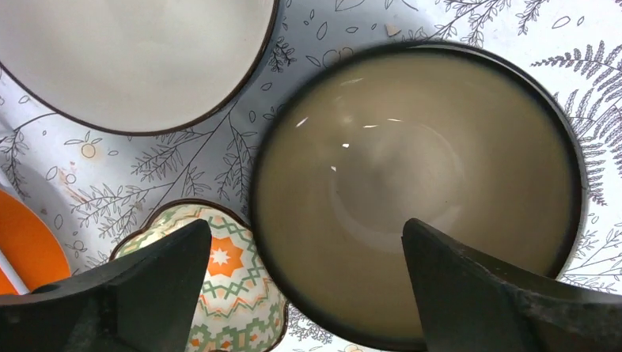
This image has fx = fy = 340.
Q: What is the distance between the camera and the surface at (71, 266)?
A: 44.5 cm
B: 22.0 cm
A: B
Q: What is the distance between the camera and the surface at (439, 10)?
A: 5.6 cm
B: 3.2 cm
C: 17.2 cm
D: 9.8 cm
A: C
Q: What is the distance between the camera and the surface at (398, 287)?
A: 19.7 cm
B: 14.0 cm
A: A
